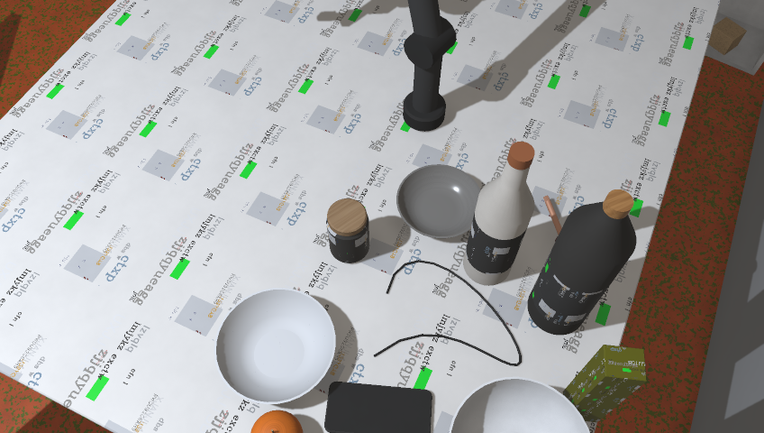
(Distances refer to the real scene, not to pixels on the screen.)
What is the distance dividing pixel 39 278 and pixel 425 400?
63.0 cm

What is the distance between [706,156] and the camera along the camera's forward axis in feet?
6.34

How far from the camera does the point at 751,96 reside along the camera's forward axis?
2.05m

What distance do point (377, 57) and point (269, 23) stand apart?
0.24m

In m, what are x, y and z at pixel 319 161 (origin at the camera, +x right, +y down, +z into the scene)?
(-0.109, -0.097, 1.140)

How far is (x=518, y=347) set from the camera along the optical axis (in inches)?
38.02

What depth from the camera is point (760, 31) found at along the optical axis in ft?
7.14

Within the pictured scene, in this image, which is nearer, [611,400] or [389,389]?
[611,400]

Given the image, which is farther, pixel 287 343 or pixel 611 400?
pixel 287 343

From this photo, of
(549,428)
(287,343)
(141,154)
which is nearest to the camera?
(549,428)

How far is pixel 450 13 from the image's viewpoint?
132.7 centimetres

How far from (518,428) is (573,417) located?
8.2 cm

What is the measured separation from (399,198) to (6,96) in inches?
62.53

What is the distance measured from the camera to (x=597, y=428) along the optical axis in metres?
1.54

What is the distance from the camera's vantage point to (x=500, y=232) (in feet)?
2.87

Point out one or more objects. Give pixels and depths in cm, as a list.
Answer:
- bowl (275, 345): 96.6 cm
- jar (348, 230): 95.2 cm

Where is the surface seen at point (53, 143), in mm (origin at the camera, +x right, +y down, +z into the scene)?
(-582, -129, 1158)

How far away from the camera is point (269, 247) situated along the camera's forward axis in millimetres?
1054
